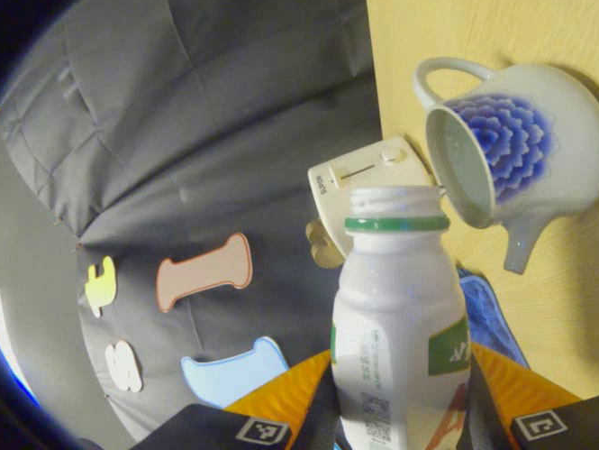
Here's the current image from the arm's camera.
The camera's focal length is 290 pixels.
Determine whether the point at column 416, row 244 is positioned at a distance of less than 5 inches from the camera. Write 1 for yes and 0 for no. 1
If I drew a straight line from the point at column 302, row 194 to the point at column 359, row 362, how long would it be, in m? approx 0.567 metres
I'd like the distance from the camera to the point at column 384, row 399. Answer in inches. About 3.2 inches from the camera.
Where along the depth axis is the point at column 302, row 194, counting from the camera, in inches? Its depth is about 25.2 inches.
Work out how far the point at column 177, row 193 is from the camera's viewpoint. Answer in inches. Roughly 30.4 inches from the viewpoint.
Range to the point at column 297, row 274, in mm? Depth: 559 millimetres.
